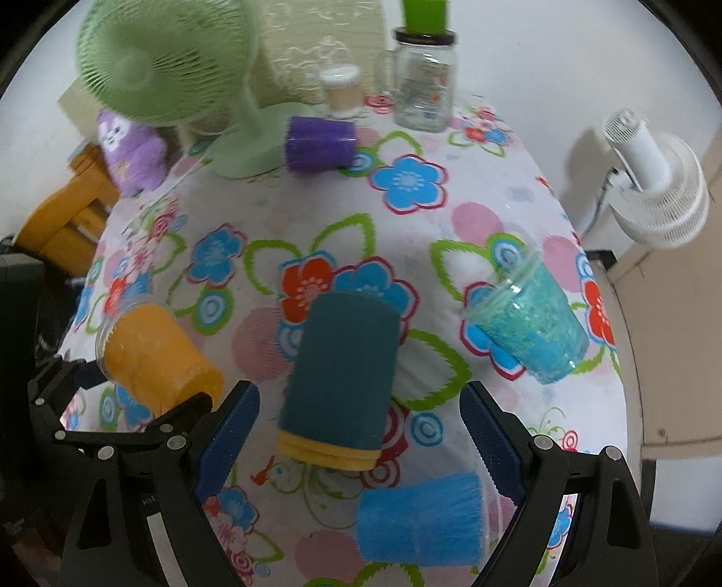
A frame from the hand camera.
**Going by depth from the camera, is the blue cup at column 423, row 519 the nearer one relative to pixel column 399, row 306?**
yes

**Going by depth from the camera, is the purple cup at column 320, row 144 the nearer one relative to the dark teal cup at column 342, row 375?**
no

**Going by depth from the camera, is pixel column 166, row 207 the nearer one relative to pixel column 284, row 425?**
no

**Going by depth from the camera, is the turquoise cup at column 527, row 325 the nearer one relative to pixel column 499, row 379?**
yes

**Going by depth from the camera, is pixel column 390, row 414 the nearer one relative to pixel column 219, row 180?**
yes

